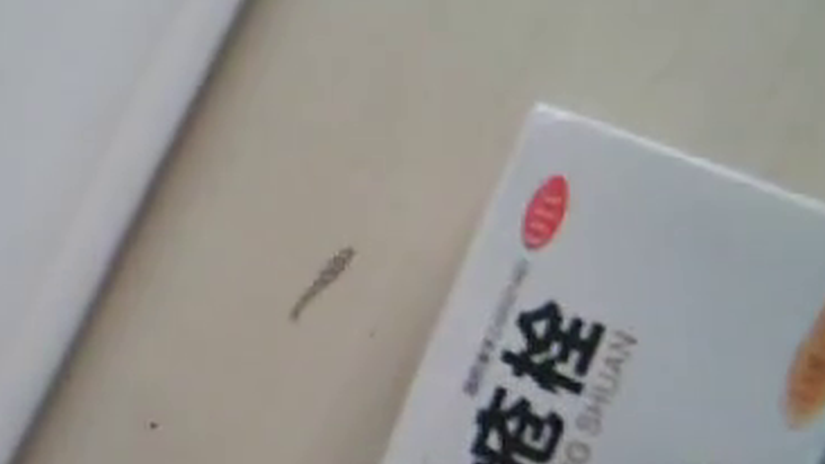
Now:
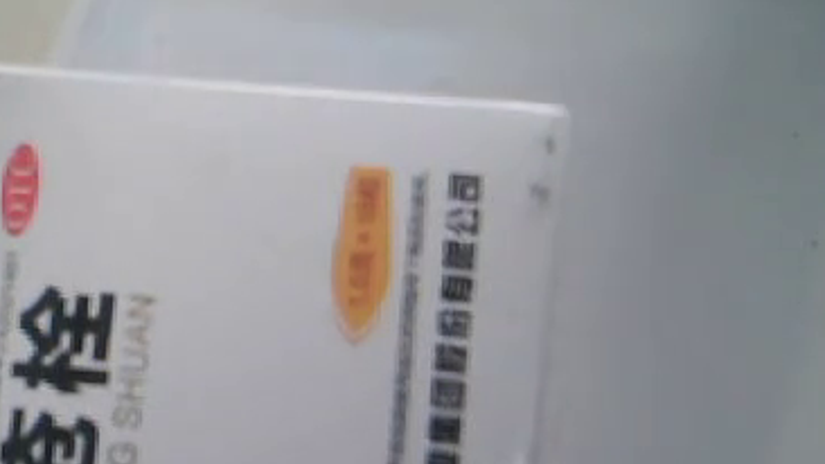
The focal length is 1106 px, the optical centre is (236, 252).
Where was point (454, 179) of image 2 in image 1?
moved
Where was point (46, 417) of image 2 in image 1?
moved
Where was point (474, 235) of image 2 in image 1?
moved
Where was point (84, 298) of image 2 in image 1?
moved
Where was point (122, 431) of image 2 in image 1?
moved
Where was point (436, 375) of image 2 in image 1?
moved
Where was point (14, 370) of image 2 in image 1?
moved
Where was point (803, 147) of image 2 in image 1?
out of view
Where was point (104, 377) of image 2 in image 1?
moved
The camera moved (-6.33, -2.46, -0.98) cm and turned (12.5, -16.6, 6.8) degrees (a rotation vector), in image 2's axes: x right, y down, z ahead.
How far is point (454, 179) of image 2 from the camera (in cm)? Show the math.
Same point in image 1: it moved, so can't triangulate
Depth ≈ 9.2 cm
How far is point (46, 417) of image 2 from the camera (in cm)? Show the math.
Same point in image 1: it moved, so can't triangulate
Depth ≈ 9.3 cm
